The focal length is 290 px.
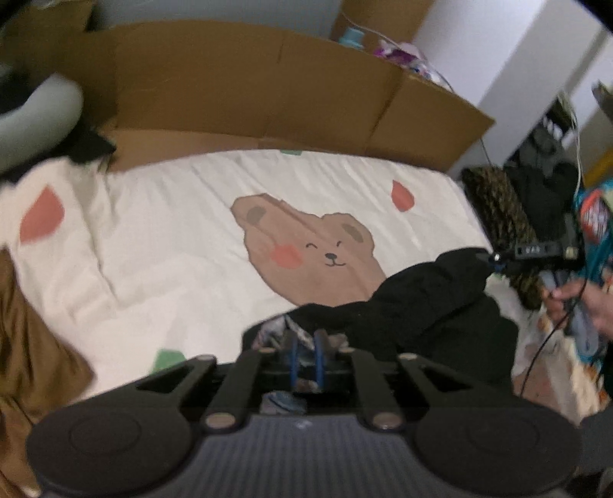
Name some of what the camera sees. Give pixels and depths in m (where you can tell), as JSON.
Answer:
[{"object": "cream bed sheet", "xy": [172, 238], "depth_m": 0.309}, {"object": "cardboard wall", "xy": [249, 84], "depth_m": 0.406}, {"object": "black garment", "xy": [425, 307]}, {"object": "brown garment", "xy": [35, 337]}]

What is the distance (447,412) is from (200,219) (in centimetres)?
34.0

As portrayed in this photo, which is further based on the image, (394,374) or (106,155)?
(106,155)

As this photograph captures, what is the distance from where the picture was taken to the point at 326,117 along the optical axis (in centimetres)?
47.6

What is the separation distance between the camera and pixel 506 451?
37 millimetres

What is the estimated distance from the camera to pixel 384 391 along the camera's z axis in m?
0.070

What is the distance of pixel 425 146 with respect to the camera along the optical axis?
0.529m

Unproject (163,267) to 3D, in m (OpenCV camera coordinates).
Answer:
(-0.161, 0.000, 0.287)

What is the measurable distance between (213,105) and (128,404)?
512 millimetres

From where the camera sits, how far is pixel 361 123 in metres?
0.489

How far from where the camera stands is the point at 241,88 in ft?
1.344

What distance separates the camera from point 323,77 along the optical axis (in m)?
0.406

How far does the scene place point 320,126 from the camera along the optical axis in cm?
49.3

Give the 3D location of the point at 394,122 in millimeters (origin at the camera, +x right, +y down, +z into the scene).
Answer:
(173, -284, 478)

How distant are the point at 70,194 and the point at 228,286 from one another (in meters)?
0.243

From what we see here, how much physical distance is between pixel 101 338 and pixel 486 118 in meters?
0.736

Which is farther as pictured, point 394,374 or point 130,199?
point 130,199

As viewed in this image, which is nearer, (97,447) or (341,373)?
(97,447)
